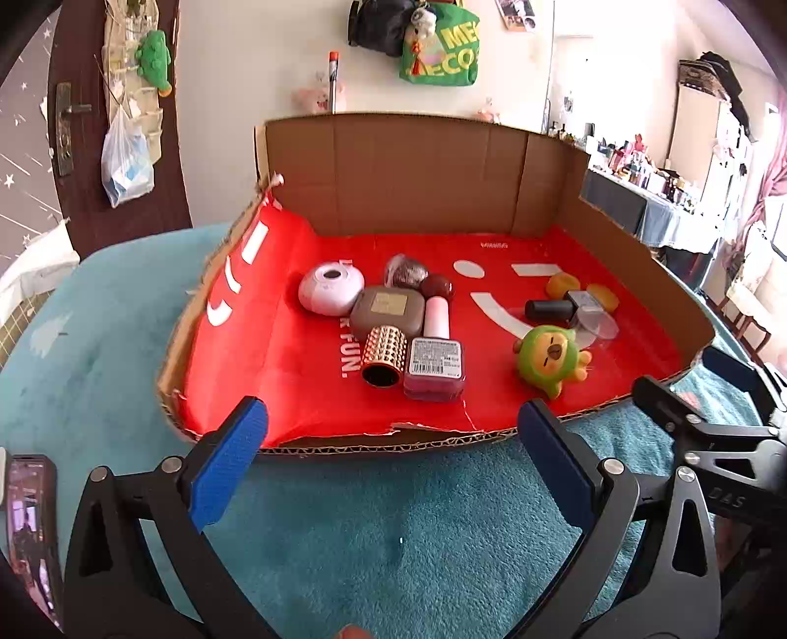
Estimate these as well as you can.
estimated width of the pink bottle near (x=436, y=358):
3 cm
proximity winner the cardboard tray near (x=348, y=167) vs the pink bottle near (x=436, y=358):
the pink bottle
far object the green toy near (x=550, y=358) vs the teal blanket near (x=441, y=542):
the green toy
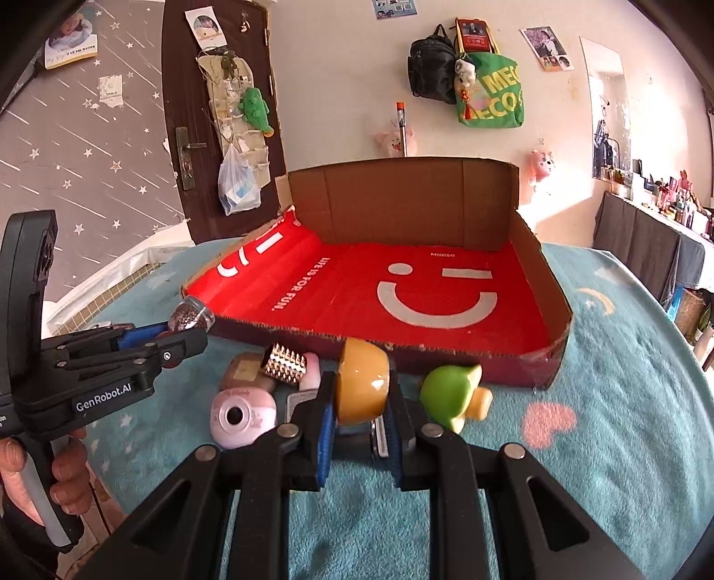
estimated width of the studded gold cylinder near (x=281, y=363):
3 cm
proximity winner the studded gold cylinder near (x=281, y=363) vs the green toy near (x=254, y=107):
the studded gold cylinder
